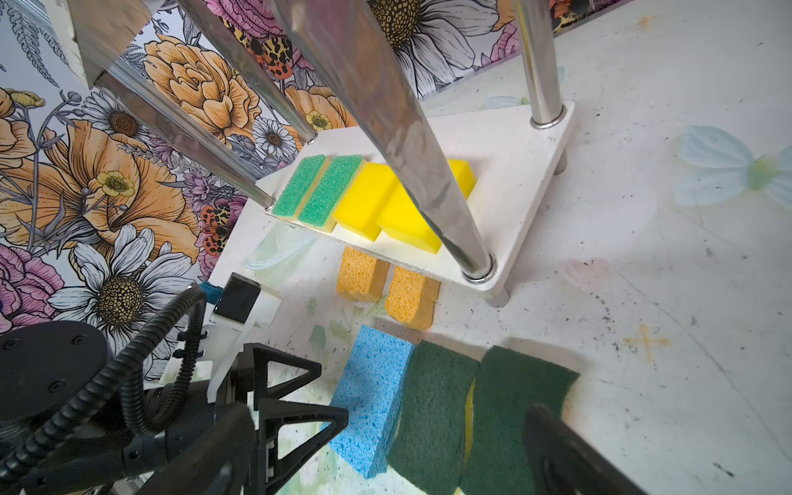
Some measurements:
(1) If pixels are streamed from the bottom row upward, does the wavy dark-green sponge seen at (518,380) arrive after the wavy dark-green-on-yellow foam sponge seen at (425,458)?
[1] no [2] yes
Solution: 2
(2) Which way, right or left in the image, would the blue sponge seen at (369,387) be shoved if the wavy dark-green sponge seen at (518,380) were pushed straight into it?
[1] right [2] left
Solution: 2
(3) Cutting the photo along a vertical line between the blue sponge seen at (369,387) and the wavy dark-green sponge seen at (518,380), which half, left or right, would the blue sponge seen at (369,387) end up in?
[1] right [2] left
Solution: 2
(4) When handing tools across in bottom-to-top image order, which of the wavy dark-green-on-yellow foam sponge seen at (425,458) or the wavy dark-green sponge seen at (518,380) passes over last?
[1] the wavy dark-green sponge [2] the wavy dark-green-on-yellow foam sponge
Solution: 1
